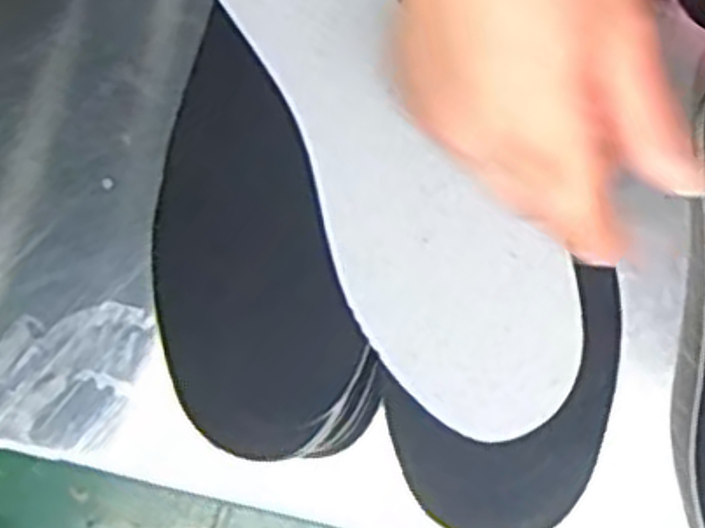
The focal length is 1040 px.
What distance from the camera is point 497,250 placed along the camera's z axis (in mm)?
376

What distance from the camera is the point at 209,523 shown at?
44.4cm

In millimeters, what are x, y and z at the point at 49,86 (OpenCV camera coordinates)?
(-127, -78, 458)

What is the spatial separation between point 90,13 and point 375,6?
0.142 m

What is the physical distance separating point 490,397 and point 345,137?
0.108 meters

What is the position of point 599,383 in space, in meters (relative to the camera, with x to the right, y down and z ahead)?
(0.089, 0.042, 0.371)

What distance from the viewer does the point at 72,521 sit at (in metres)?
0.456

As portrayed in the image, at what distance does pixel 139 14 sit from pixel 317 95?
0.370 ft

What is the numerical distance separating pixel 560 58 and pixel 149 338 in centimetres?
23.6

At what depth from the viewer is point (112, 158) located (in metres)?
0.448

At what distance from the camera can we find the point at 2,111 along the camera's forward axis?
0.461 meters

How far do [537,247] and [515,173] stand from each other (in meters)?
0.105

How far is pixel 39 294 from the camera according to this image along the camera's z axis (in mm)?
446

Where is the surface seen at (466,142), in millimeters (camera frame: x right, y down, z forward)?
(31, -33, 274)

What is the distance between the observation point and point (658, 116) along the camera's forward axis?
281 millimetres

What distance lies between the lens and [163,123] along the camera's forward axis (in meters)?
0.448

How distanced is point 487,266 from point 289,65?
0.106 metres

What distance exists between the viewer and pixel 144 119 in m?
0.449
